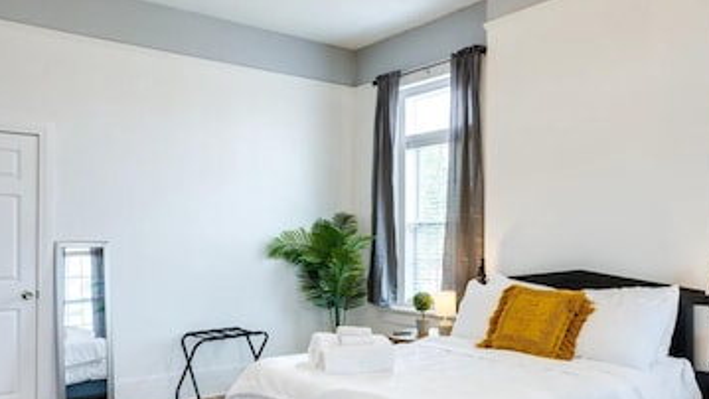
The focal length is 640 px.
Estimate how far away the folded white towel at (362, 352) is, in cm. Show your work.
Endpoints: (321, 357), (393, 353)
Actual size ≈ 31.8 cm
Size in the image = √((393 - 321)² + (357 - 353)²) = 72 px
Depth = focal length · actual size / size in the image = 640 · 31.8 / 72 = 282.7 cm
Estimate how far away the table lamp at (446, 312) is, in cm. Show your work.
Endpoints: (445, 289), (445, 335)
Actual size ≈ 32.8 cm
Size in the image = 335 - 289 = 46 px
Depth = focal length · actual size / size in the image = 640 · 32.8 / 46 = 456.3 cm
